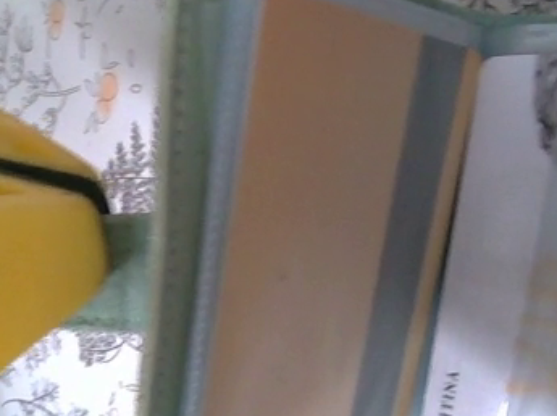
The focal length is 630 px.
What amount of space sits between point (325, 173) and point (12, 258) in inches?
1.99

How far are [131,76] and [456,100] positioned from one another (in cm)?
14.6

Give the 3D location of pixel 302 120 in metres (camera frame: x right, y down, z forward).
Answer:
(0.004, -0.013, 0.100)

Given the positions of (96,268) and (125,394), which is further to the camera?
(125,394)

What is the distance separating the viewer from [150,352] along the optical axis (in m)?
0.093

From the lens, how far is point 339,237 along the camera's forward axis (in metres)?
0.110

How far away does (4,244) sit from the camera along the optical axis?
0.269 feet

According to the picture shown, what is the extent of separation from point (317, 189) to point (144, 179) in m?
0.140

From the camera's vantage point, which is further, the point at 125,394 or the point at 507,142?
the point at 125,394

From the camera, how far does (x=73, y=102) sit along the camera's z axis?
0.885 feet

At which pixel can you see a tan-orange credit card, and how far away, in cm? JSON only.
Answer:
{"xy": [304, 231], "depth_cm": 10.5}

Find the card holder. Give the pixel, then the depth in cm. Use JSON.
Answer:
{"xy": [183, 102], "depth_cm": 8.9}

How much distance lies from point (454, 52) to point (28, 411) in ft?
0.854

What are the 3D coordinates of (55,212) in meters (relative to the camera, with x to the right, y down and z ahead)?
(-0.031, 0.001, 0.087)

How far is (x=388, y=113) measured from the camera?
11.3 cm

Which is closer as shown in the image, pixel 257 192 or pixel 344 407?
pixel 257 192

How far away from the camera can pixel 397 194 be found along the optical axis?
118 millimetres

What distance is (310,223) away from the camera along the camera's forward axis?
10.5cm

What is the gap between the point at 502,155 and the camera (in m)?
0.133
